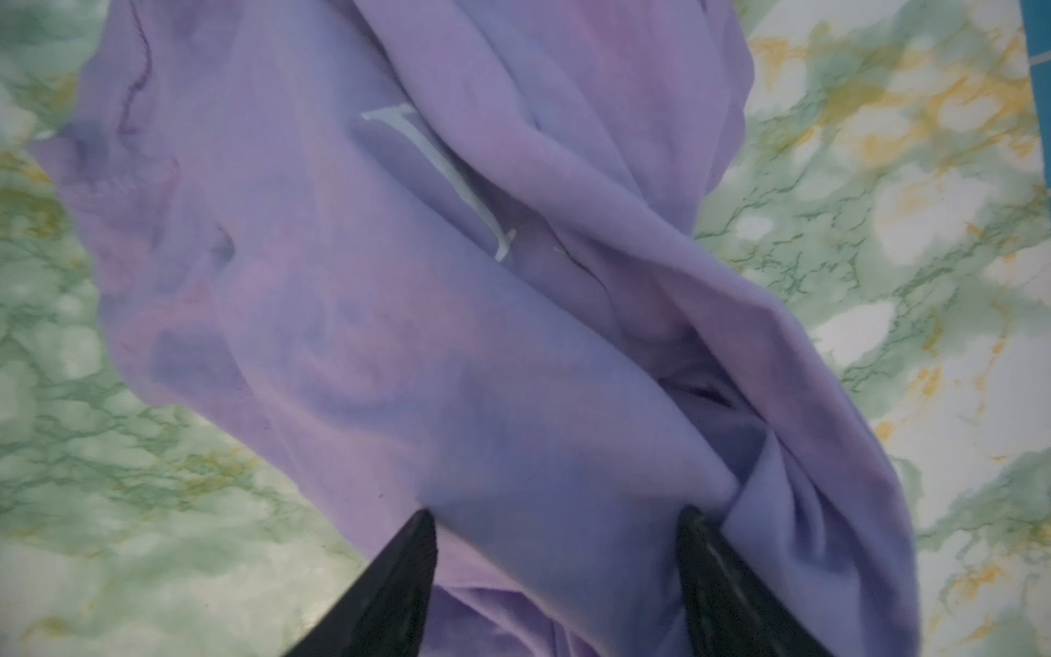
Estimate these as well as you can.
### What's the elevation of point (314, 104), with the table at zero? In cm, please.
6

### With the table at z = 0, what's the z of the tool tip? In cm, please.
7

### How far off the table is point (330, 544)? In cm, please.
0

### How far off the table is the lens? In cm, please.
17

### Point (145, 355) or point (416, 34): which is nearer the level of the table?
point (145, 355)

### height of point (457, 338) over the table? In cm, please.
7

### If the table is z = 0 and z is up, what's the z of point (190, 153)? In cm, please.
3

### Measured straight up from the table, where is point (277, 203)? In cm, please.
5

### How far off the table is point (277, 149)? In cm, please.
5

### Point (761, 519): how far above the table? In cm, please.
8

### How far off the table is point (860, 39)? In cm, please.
0

